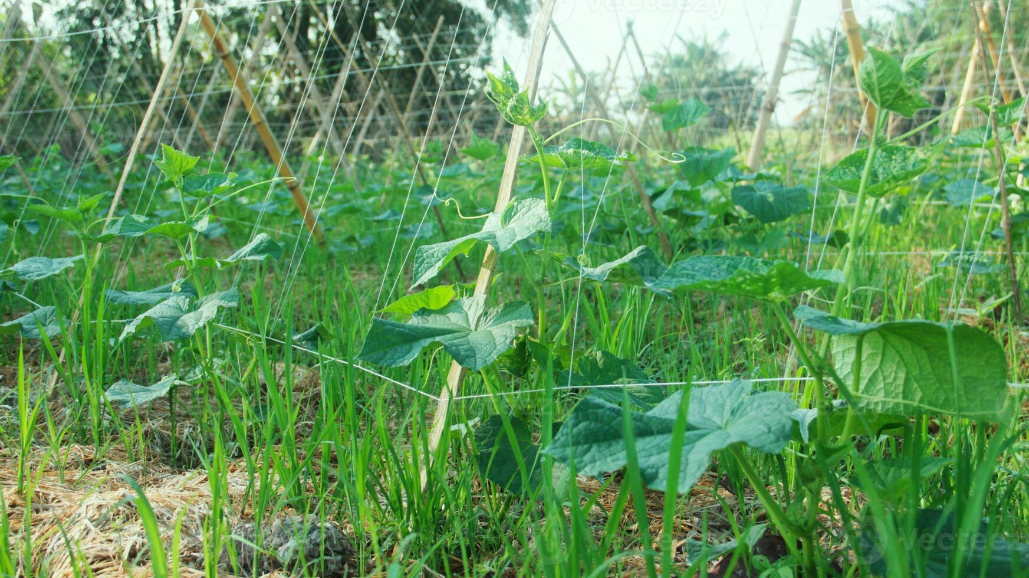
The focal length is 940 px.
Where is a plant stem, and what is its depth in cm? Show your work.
Position in the image: (768, 499)
Edges: (732, 445), (795, 548)
Apparent size = √((795 - 732)² + (548 - 445)²) = 121 px
Physical size ≈ 8.6 cm
Distance = focal length · physical size / apparent size = 940 · 8.6 / 121 = 66.8 cm
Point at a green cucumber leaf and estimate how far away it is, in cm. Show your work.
Position in the image: (658, 423)
Edges: (543, 449), (791, 417)
Apparent size = √((791 - 543)² + (449 - 417)²) = 250 px
Physical size ≈ 16.9 cm
Distance = focal length · physical size / apparent size = 940 · 16.9 / 250 = 63.5 cm
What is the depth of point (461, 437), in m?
0.895
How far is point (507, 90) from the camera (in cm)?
79.6
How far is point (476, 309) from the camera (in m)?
0.819
